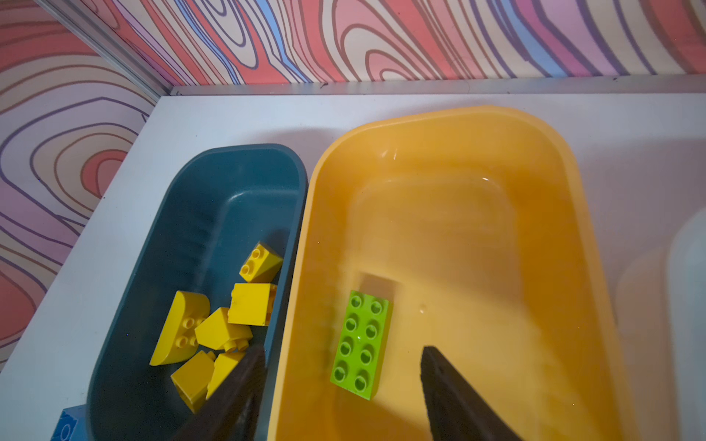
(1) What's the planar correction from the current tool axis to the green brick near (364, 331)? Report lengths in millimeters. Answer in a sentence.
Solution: Aligning the claw with the green brick near (364, 331) in the tool frame takes 20 mm to the right and 62 mm down.
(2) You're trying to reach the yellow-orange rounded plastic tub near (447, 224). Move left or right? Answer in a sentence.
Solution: The side of the gripper that the yellow-orange rounded plastic tub near (447, 224) is on is the right.
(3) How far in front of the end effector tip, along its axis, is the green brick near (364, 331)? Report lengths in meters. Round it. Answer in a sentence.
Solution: Moving straight along its axis, the tool tip reaches the level of the green brick near (364, 331) after 0.07 m.
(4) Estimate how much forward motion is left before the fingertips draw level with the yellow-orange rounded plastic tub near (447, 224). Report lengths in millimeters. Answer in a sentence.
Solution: Only counting the approach direction, the yellow-orange rounded plastic tub near (447, 224) is forward of the fingertip plane by 121 mm.
